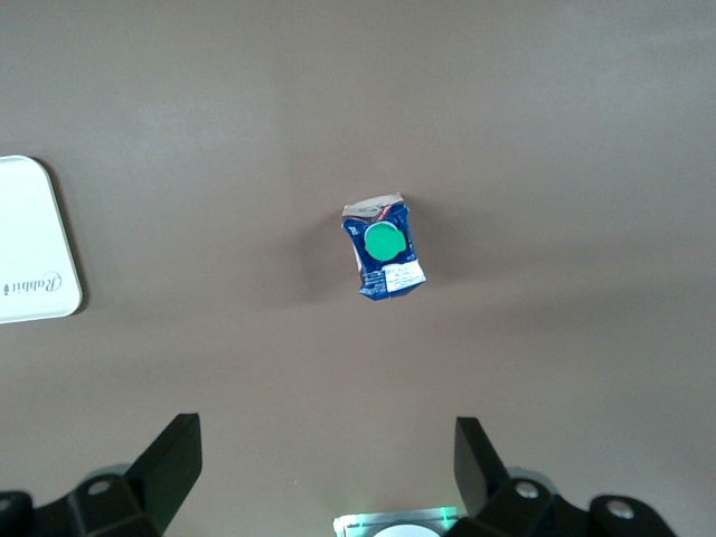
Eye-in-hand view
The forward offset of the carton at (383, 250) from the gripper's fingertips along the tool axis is 219 mm.
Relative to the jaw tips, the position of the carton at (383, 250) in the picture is higher.
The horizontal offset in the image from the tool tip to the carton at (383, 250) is 32 mm right.
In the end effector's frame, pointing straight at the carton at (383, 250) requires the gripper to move up.
